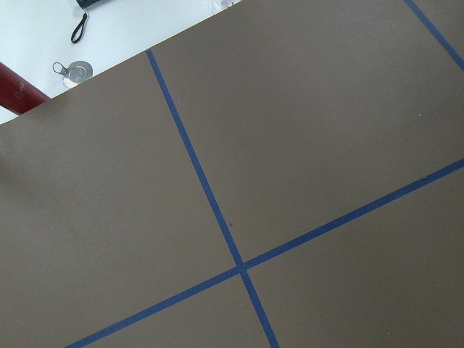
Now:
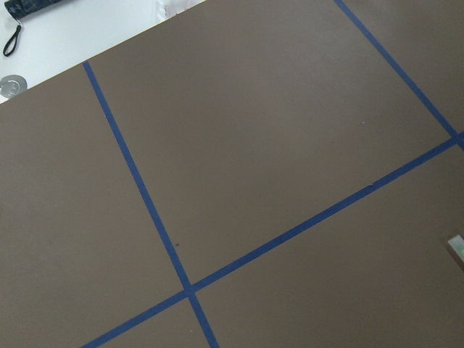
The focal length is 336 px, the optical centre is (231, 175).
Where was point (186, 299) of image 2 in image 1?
[238, 275]
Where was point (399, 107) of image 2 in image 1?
[458, 100]
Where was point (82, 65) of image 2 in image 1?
[145, 53]
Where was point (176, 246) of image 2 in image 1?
[230, 226]
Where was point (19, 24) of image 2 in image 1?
[85, 12]
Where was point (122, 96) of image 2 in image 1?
[182, 84]
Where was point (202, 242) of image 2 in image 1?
[254, 224]
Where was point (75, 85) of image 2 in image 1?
[139, 72]
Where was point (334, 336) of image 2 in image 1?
[379, 320]
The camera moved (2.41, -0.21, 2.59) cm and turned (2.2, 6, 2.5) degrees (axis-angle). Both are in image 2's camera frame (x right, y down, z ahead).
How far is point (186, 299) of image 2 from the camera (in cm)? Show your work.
Same point in image 1: (238, 275)
Lens distortion: small
Corrected for the turn = (238, 275) rotated by (-2.2, -6, -2.5) degrees = (207, 290)
Parallax in x = 207 - 186 = 21 px
Pixels from centre = 207 - 231 = -24 px
Depth = (focal length × move right - pixels from centre × move ahead) / parallax = (336 × 2.41 - (-24) × 2.59) / 21 = (809.76 - (-62.16)) / 21 = 871.92 / 21 = 41.5 cm
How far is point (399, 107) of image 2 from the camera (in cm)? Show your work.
Same point in image 1: (458, 100)
Lens distortion: small
Corrected for the turn = (458, 100) rotated by (-2.2, -6, -2.5) degrees = (406, 109)
Parallax in x = 406 - 399 = 7 px, too small to triangulate
Estimated depth ≈ 47.2 cm
